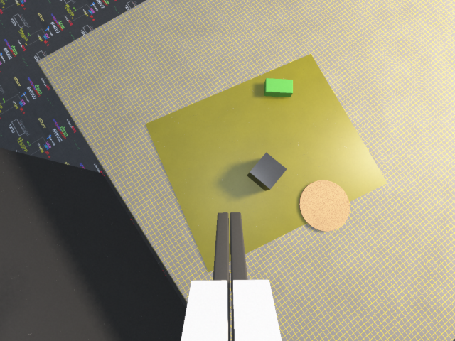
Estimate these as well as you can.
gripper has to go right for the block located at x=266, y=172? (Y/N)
Y

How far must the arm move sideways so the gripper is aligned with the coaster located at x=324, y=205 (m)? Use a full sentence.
Taken left-right from the claw, the coaster located at x=324, y=205 is located 0.181 meters to the right.

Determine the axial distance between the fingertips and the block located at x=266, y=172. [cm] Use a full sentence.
The approach depth from the fingertips to the block located at x=266, y=172 is about 17.0 centimeters.

